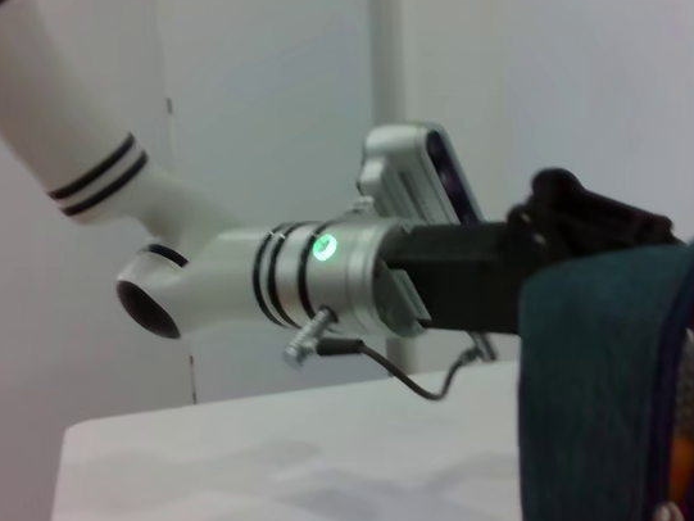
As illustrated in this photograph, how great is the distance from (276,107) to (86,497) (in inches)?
38.94

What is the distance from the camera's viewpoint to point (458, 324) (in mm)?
325

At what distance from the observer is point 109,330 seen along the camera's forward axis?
1399 millimetres

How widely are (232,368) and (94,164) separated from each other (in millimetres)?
1066

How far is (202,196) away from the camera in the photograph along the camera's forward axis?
0.457 meters

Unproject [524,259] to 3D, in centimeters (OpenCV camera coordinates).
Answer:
(6.6, 0.0, 28.7)

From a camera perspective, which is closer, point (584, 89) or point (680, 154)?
point (680, 154)

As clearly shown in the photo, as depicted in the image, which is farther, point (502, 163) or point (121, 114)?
point (121, 114)

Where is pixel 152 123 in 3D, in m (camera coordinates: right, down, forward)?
(-0.351, -0.246, 1.409)

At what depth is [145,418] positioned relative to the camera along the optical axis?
2.208 ft

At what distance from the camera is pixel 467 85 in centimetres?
113.4

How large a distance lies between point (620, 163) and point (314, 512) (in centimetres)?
52.1

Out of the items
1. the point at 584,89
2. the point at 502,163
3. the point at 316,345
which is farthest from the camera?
the point at 502,163

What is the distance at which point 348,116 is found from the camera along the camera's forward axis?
1.411 m

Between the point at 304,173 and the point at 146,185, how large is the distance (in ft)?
3.260

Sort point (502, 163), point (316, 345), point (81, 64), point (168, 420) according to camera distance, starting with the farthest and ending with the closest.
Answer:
point (81, 64)
point (502, 163)
point (168, 420)
point (316, 345)

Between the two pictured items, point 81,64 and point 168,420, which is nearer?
point 168,420

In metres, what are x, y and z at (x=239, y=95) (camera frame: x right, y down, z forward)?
(-0.194, -0.297, 1.403)

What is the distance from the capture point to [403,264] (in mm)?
328

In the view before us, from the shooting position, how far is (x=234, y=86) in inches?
55.19

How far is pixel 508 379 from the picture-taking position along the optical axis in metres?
0.785

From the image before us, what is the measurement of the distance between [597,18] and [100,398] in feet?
3.400

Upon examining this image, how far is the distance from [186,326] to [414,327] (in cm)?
14.8
